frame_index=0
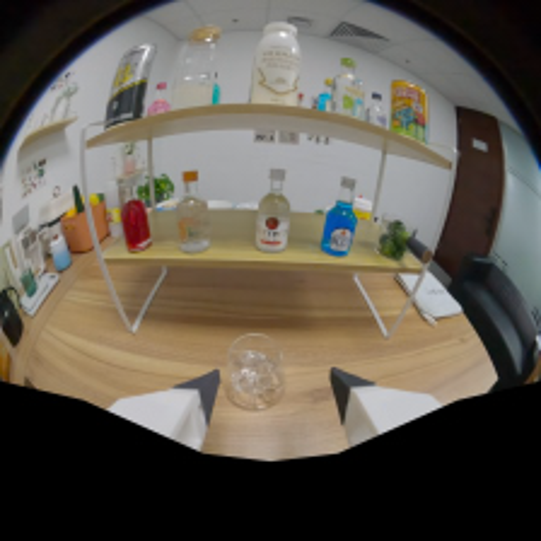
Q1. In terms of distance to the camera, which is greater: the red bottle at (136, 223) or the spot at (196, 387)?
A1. That's the red bottle at (136, 223).

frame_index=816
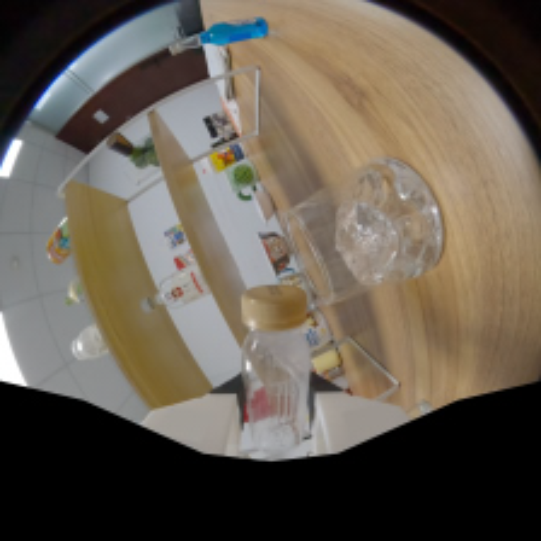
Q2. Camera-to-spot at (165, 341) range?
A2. It's 32.9 cm away.

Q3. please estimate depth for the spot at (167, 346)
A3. 32.7 cm, roughly.

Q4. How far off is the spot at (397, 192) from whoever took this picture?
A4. It's 9.0 cm away.

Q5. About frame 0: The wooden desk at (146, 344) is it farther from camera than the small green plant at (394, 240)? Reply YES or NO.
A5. YES

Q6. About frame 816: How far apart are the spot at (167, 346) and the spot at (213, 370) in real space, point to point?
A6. They're about 209.6 cm apart.

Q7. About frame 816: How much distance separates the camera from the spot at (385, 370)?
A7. It's 26.4 cm away.

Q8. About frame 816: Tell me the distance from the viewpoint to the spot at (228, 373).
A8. Depth: 210.2 cm.

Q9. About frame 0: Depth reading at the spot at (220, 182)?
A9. Around 187.5 cm.

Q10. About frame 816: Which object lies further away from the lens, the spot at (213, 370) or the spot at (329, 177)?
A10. The spot at (213, 370) is the farther one.

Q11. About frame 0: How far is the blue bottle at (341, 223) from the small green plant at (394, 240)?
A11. It's about 9.0 cm.

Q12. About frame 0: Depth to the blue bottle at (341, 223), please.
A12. The blue bottle at (341, 223) sits about 23.8 cm away.

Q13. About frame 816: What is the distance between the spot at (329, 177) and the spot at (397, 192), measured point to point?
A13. ~12.9 cm

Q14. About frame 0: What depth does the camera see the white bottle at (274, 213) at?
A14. Depth: 22.7 cm.

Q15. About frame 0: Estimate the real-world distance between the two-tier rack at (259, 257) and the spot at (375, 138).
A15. Estimated: 20.9 cm.

